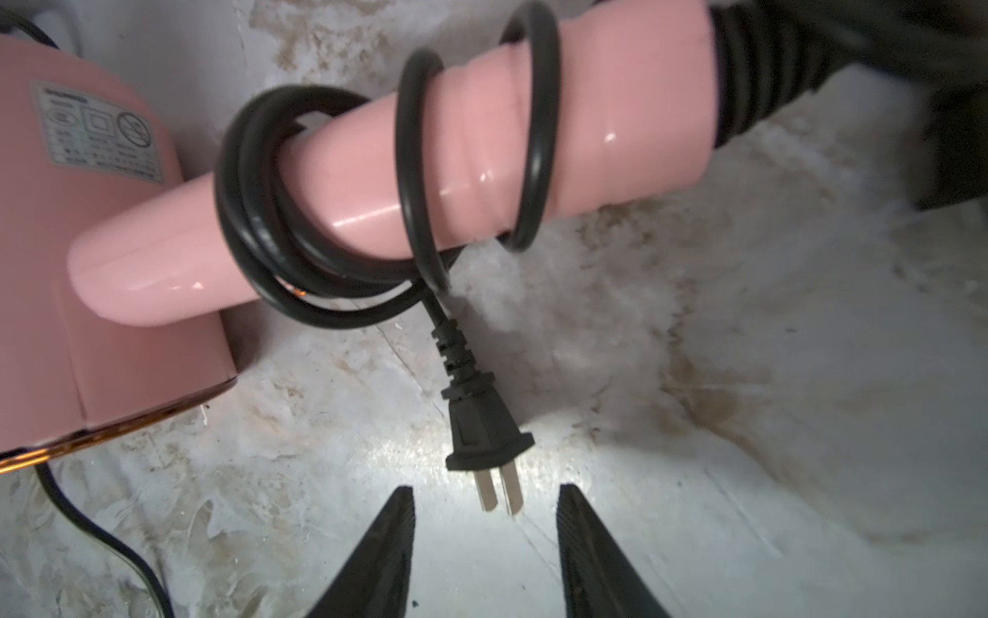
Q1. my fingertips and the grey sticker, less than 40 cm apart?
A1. Yes

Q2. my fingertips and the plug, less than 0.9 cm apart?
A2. No

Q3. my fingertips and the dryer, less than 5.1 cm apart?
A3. No

